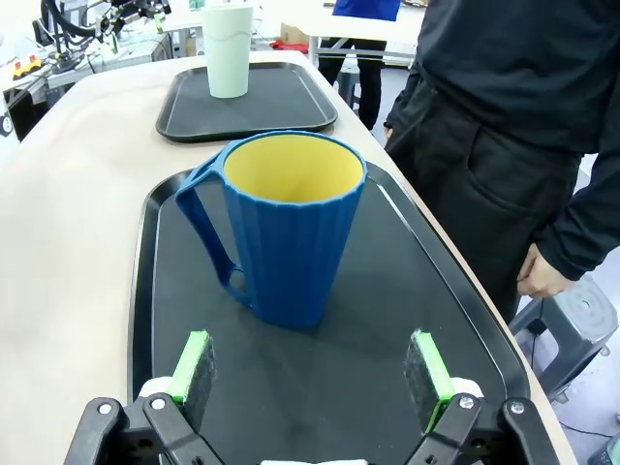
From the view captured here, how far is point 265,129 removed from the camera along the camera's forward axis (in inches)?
18.47

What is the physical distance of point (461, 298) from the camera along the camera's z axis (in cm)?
26.8

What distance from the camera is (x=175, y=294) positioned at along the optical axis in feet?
0.85

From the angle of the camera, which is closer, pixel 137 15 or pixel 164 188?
pixel 164 188

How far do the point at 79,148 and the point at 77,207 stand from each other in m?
0.16

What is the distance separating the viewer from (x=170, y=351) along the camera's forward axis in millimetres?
224

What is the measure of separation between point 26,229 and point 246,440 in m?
0.34

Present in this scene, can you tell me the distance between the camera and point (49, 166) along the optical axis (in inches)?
15.84

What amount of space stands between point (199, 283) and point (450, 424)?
9.11 inches

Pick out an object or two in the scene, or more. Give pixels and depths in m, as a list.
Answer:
- mug [288, 228]: 0.167 m

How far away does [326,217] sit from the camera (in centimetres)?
16.8

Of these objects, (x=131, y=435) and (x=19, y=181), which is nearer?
(x=131, y=435)

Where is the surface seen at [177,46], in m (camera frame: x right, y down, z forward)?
(-1.174, -1.691, 2.577)

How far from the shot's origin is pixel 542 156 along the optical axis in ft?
1.15

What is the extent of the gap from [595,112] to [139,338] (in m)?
0.51

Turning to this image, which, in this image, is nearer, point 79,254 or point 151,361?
point 151,361

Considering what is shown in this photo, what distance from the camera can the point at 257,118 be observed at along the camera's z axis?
49.6 cm

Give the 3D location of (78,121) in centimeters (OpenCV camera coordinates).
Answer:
(-42.3, -21.5, 50.9)
